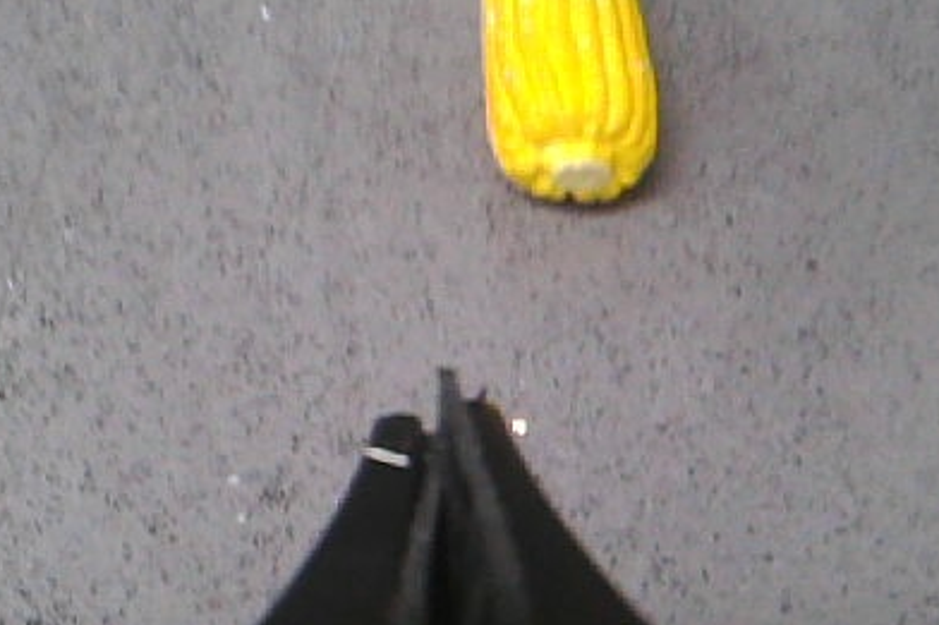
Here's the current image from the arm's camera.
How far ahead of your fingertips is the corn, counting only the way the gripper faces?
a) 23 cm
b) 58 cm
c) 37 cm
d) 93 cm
a)
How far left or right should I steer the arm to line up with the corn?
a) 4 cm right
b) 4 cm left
a)
